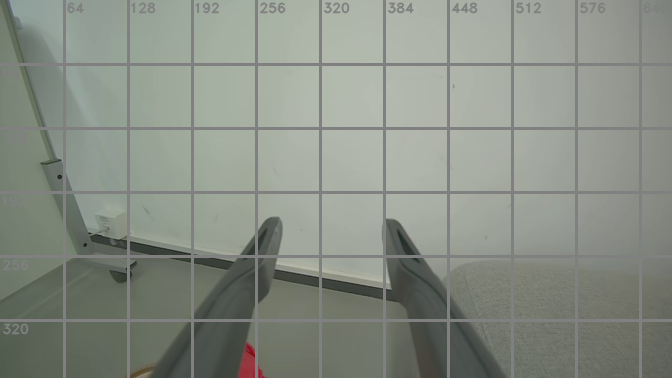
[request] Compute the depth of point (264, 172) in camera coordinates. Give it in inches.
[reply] 27.1
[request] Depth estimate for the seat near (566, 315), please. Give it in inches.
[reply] 11.3
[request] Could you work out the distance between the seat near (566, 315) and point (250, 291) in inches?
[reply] 14.9
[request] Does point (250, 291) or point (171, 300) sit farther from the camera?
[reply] point (171, 300)
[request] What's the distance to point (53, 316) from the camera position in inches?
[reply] 25.9
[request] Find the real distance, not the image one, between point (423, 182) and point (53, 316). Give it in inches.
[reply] 41.1
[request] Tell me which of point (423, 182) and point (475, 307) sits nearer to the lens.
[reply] point (475, 307)
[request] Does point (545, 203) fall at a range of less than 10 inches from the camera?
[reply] No
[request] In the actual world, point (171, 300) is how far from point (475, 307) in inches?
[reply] 31.3
